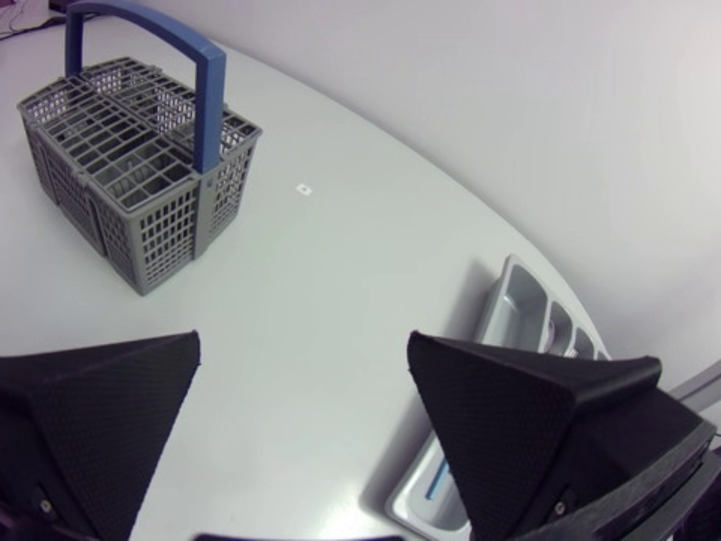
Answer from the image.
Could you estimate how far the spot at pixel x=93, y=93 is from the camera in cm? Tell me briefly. Around 21.0 centimetres.
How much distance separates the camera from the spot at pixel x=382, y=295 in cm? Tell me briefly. That's 38.4 centimetres.
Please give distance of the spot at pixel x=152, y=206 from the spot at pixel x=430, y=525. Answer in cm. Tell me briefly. Roughly 33.0 centimetres in a straight line.
